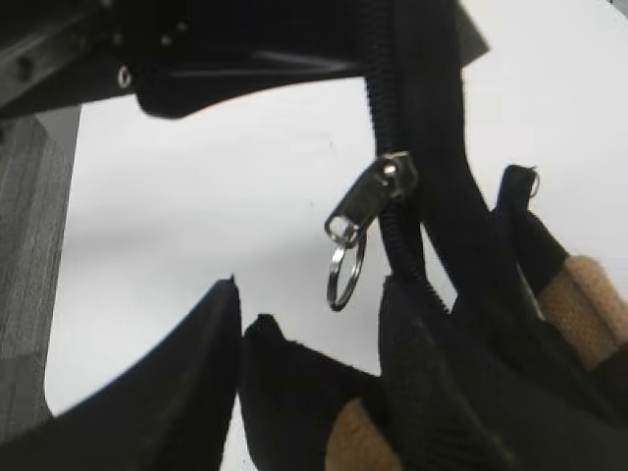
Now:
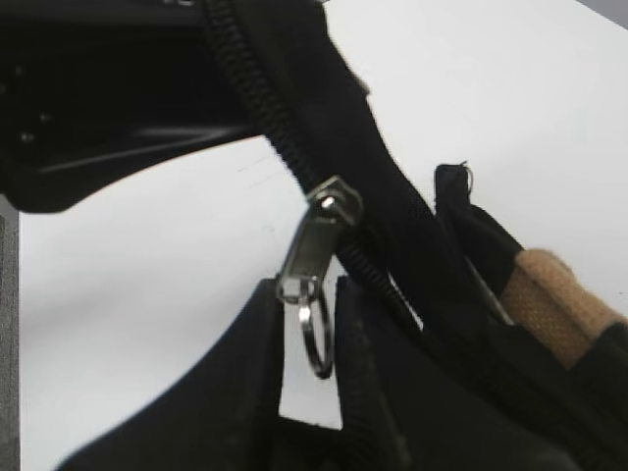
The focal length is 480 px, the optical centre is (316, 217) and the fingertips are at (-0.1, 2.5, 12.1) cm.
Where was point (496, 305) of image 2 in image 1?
[532, 302]
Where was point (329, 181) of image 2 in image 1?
[399, 153]
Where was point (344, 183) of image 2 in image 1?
[410, 161]
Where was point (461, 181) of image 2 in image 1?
[527, 184]
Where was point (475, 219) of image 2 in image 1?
[533, 220]
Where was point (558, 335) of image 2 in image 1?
[587, 337]
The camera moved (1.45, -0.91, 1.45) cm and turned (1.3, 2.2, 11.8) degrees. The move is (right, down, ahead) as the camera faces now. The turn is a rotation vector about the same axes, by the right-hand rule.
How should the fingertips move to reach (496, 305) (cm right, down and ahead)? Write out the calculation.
In image 1: (532, 302)
Lens distortion: small
Corrected for the turn = (532, 302) rotated by (-1.3, -2.2, -11.8) degrees = (525, 268)
Parallax in y = 268 - 305 = -37 px
Pixels from centre = 268 - 217 = 51 px
Depth = (focal length · move down - pixels from centre · move ahead) / parallax = (480 · (-0.91) - 51 · 1.45) / (-37) = (-436.8 - 73.95) / (-37) = -510.75 / (-37) = 13.8 cm
Right of the camera = (x - centre x) · depth / focal length = (496 - 316) · 13.8 / 480 = 5.2 cm
Down from the camera = (y - centre y) · depth / focal length = (305 - 217) · 13.8 / 480 = 2.5 cm
From the fingertips = (right, down, depth) - fingertips = (5.2, 2.5, 13.8) - (-0.1, 2.5, 12.1) = (5.3, 0.0, 1.7) cm
Would closing now pinch that exact spot? no
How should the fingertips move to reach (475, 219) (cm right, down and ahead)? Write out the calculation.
In image 1: (533, 220)
Lens distortion: small
Corrected for the turn = (533, 220) rotated by (-1.3, -2.2, -11.8) degrees = (508, 189)
Parallax in x = 508 - 475 = 33 px
Pixels from centre = 508 - 316 = 192 px
Depth = (focal length · move right - pixels from centre · move ahead) / parallax = (480 · 1.45 - 192 · 1.45) / 33 = (696 - 278.4) / 33 = 417.6 / 33 = 12.7 cm
Right of the camera = (x - centre x) · depth / focal length = (475 - 316) · 12.7 / 480 = 4.2 cm
Down from the camera = (y - centre y) · depth / focal length = (219 - 217) · 12.7 / 480 = 0.1 cm
From the fingertips = (right, down, depth) - fingertips = (4.2, 0.1, 12.7) - (-0.1, 2.5, 12.1) = (4.3, -2.4, 0.6) cm
Would closing now pinch that exact spot? no
